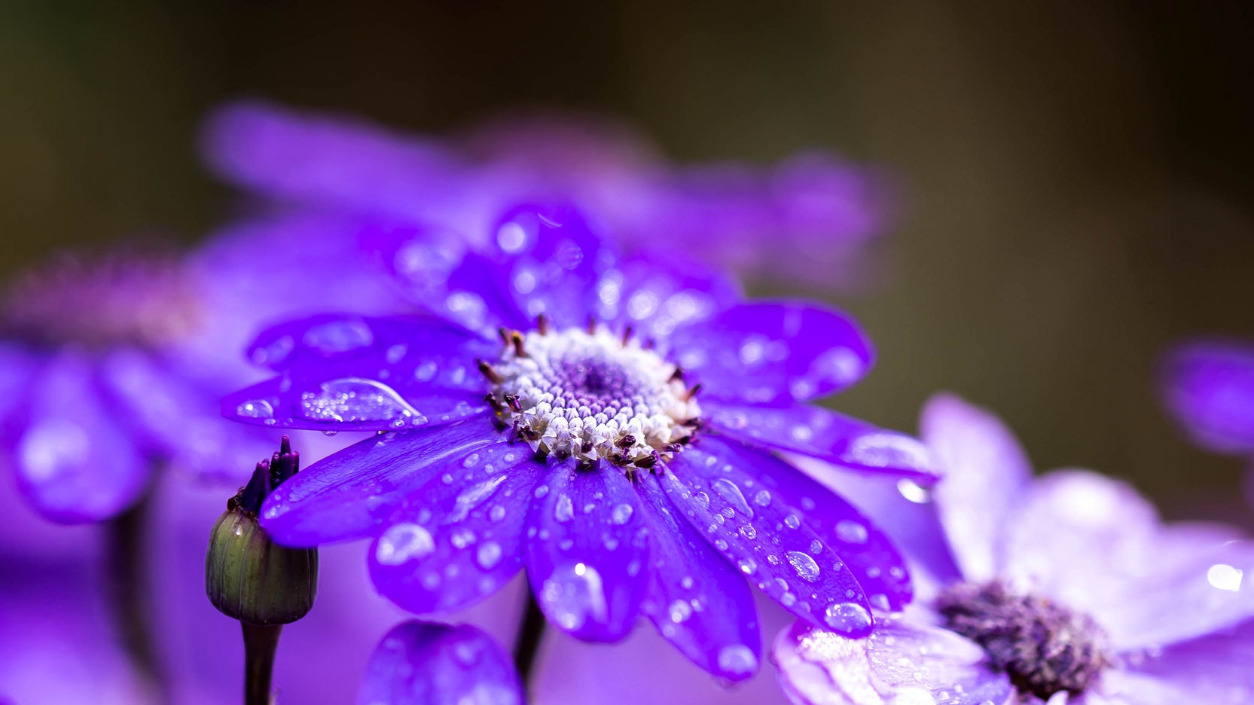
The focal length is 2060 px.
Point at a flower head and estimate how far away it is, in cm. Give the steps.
Location: (589, 443)
Opposite edges: (237, 393), (928, 474)
Size in pixels = sqrt((928 - 237)**2 + (474 - 393)**2) = 696 px
Physical size ~ 3.8 cm
Depth = focal length * physical size / size in pixels = 2060 * 3.8 / 696 = 11.2 cm
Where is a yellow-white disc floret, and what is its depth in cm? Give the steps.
Location: (592, 396)
Opposite edges: (480, 369), (698, 422)
Size in pixels = sqrt((698 - 480)**2 + (422 - 369)**2) = 224 px
Physical size ~ 1.3 cm
Depth = focal length * physical size / size in pixels = 2060 * 1.3 / 224 = 12.0 cm
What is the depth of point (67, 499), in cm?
12.4
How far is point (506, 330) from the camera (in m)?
0.120
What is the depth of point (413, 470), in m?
0.107
